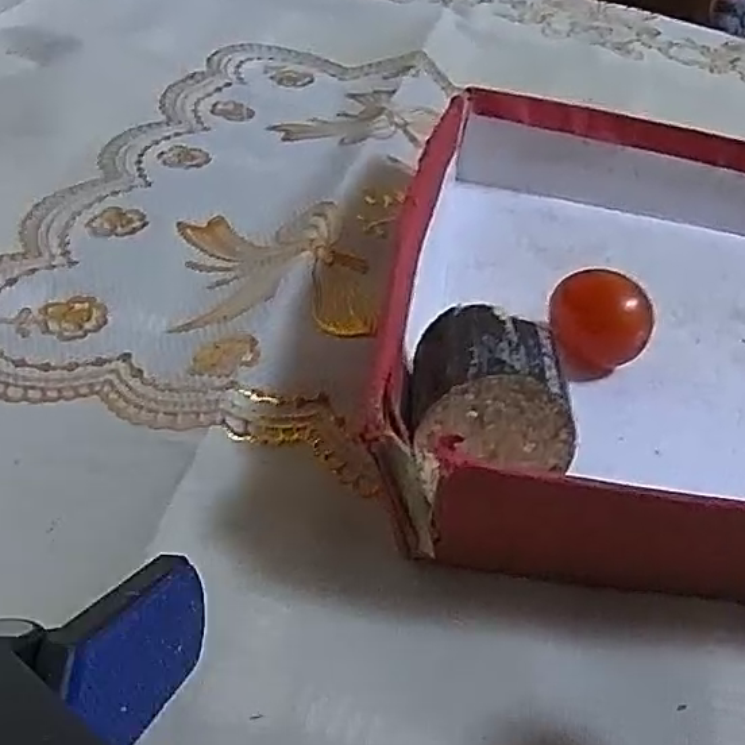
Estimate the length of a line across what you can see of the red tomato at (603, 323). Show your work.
Actual size ≈ 2.6 cm
Opposite edges: (578, 272), (623, 363)
Size in pixels = sqrt((623 - 578)^2 + (363 - 272)^2) = 102 px
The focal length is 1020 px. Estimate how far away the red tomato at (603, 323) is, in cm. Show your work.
Depth = focal length * actual size / size in pixels = 1020 * 2.6 / 102 = 26.0 cm
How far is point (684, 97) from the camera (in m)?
0.51
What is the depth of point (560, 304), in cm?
26.3
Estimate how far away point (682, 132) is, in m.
0.35
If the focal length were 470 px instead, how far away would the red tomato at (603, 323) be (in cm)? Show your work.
Depth = focal length * actual size / size in pixels = 470 * 2.6 / 102 = 12.0 cm
